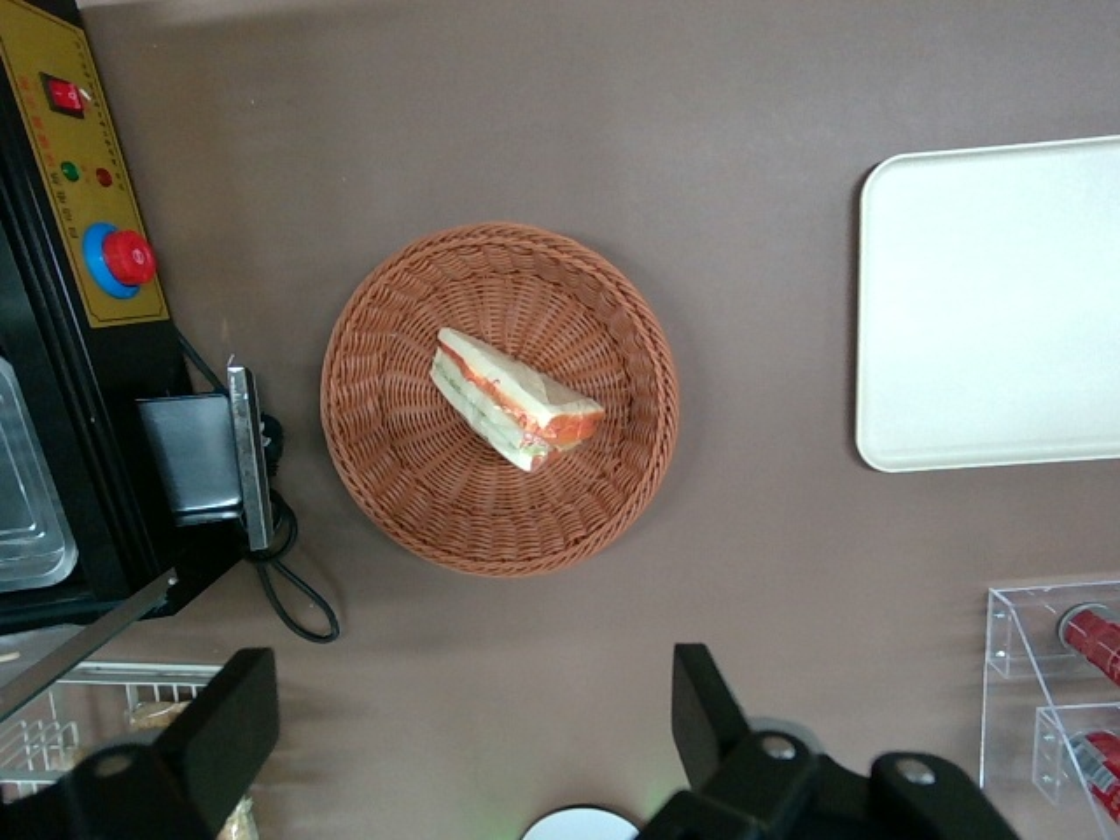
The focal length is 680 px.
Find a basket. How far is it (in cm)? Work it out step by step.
Pixel: (394, 482)
Edge pixels: (321, 400), (678, 400)
Span in the image = 678 - 321 = 357 px
Real span ≈ 29.0 cm
Distance = focal length × real span / span in the image = 680 × 29.0 / 357 = 55.2 cm
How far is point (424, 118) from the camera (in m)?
0.55
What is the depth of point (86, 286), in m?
0.49
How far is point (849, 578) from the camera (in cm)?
63.5
